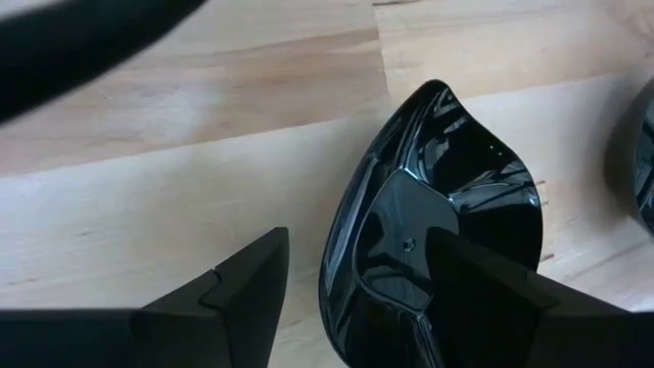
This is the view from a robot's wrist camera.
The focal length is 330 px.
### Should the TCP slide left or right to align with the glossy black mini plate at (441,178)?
right

